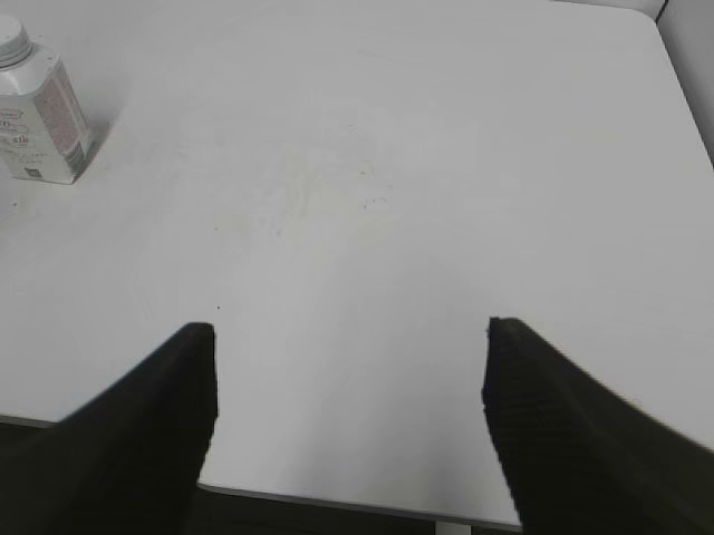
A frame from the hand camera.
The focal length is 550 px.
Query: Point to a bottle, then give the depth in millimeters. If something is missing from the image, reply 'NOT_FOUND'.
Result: (x=39, y=117), 375 mm
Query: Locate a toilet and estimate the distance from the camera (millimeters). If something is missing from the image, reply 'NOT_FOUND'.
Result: NOT_FOUND
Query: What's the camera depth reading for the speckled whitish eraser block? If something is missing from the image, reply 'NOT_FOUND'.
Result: NOT_FOUND
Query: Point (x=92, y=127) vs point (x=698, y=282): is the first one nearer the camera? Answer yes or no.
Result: no
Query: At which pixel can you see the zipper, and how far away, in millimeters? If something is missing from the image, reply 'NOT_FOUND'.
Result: NOT_FOUND
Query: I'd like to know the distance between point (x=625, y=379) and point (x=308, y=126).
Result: 337 mm
